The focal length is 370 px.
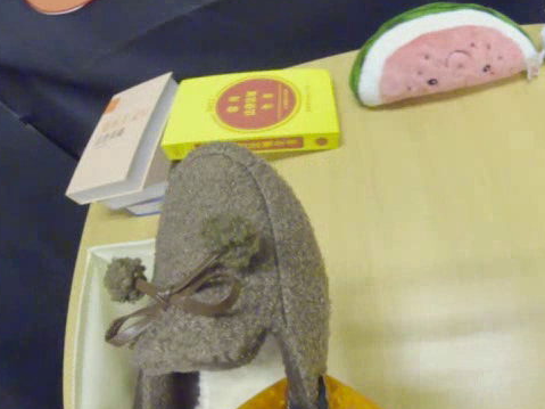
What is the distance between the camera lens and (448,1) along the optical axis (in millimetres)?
613

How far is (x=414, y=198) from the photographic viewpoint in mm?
451

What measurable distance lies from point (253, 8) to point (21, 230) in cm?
92.2

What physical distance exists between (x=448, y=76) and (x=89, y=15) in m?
0.778

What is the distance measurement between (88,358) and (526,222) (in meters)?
0.551

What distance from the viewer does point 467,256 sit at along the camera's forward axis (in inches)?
14.84

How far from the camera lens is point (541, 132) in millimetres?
423

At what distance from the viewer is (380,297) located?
39.1 centimetres

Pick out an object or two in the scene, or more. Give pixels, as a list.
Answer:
- shoe (237,259)

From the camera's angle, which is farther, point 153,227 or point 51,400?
point 51,400

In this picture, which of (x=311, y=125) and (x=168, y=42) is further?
(x=168, y=42)

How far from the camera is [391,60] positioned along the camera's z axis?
18.65 inches

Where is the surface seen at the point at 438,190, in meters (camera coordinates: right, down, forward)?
(0.215, -0.022, 0.444)

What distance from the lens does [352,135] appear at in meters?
0.558

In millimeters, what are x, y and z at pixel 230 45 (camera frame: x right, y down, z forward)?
(-106, -413, 757)

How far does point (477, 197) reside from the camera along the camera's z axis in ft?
1.367

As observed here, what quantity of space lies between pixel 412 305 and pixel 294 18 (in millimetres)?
683
